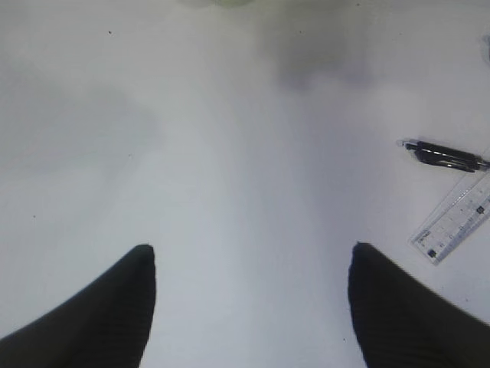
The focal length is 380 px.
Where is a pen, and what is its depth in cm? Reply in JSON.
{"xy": [444, 156], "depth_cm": 29.5}
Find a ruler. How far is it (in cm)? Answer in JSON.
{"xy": [458, 222], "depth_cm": 30.3}
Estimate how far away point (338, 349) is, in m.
0.311
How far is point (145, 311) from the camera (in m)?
0.109
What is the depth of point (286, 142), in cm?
30.0
